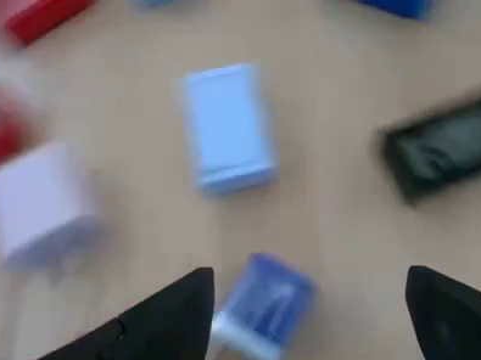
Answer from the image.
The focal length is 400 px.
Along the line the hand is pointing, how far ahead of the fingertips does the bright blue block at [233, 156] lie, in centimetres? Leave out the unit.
8.4
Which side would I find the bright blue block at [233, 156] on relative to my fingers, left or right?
left
